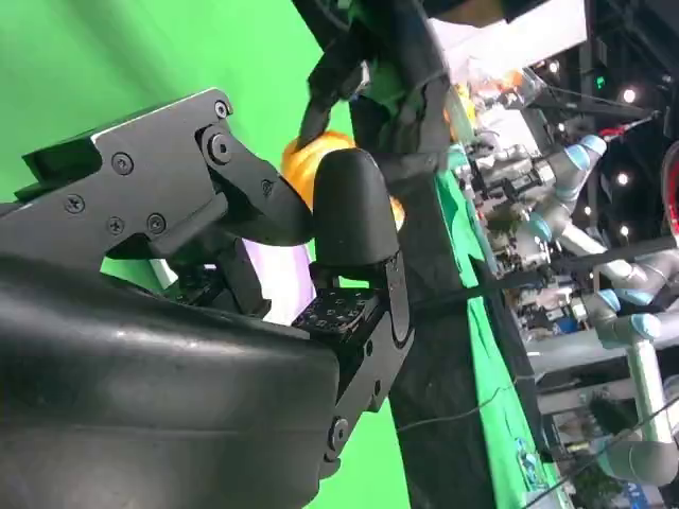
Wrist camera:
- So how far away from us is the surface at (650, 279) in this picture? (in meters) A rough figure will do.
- 1.24 m
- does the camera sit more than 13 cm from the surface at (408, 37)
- yes
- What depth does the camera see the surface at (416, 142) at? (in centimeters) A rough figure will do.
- 25 cm
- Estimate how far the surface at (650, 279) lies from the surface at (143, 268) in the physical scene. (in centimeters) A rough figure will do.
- 145 cm
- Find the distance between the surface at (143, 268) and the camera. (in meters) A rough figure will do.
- 0.26 m
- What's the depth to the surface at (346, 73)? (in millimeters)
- 274 mm
